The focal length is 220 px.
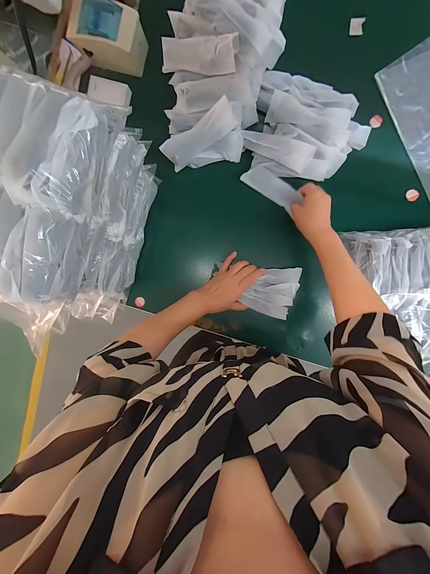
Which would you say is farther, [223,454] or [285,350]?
[285,350]

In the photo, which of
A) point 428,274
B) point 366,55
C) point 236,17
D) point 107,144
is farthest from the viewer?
point 366,55

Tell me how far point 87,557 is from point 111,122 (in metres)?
0.41

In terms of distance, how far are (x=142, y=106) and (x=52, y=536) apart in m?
0.78

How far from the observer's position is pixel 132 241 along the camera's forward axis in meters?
0.47

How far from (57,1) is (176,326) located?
64.8 centimetres

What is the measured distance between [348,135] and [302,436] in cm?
52.4

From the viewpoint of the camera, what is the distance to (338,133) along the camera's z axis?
1.418ft

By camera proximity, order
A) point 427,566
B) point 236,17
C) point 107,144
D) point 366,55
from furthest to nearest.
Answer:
point 366,55 > point 236,17 > point 107,144 > point 427,566

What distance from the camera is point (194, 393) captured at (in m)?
0.24

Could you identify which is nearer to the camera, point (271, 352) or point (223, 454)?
point (223, 454)

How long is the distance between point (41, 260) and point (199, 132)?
1.181ft

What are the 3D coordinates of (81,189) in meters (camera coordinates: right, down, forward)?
(-0.161, -0.117, 0.269)

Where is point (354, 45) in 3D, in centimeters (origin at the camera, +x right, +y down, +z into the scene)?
(29.3, -50.7, 46.8)

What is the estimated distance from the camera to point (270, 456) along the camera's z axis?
0.19m

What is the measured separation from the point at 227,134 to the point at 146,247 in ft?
1.01

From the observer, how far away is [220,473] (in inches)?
6.88

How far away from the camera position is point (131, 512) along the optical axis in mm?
160

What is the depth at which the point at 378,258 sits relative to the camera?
0.43 m

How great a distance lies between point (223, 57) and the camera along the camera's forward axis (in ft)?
1.26

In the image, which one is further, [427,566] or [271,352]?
[271,352]

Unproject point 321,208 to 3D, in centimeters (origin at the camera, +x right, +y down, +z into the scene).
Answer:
(19.4, -14.2, 40.6)

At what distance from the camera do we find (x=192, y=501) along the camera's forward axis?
158mm
